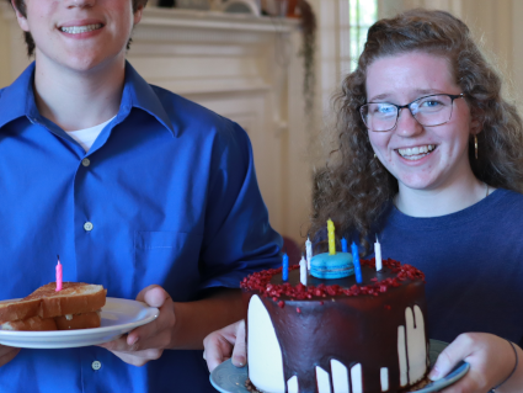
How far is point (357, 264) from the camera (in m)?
1.075
